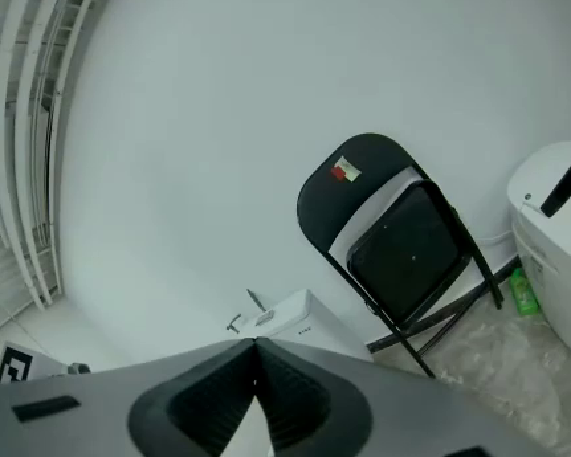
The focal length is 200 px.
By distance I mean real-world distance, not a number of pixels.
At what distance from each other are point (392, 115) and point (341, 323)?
75.4 cm

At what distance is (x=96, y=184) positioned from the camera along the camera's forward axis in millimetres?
979

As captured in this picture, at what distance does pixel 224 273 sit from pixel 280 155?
660 millimetres

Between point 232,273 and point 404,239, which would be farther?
point 232,273

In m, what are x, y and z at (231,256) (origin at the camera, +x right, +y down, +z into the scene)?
(-0.272, 0.140, 0.972)

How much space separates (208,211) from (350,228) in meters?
0.638

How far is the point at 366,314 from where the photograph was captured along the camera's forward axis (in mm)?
957

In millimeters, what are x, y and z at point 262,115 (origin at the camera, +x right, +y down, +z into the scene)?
(-75, -426, 703)

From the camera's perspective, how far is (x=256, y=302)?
1041mm

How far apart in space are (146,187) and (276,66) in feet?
2.823

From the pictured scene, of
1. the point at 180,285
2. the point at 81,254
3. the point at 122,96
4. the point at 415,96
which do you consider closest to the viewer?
the point at 415,96

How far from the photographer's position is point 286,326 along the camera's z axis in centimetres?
60.1

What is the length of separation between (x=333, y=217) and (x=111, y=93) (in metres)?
1.306

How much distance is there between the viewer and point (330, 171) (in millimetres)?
643

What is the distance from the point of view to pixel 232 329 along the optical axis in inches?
42.71

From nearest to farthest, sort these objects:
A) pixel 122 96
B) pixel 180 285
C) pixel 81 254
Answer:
1. pixel 122 96
2. pixel 180 285
3. pixel 81 254

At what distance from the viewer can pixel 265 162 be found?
770mm

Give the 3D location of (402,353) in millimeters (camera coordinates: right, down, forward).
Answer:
(646, 648, 911)

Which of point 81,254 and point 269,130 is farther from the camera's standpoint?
point 81,254

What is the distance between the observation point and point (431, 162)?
0.647 m

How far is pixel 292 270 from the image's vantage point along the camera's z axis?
939 millimetres

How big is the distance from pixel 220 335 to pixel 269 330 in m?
0.807

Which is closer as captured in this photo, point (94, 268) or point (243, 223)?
point (243, 223)
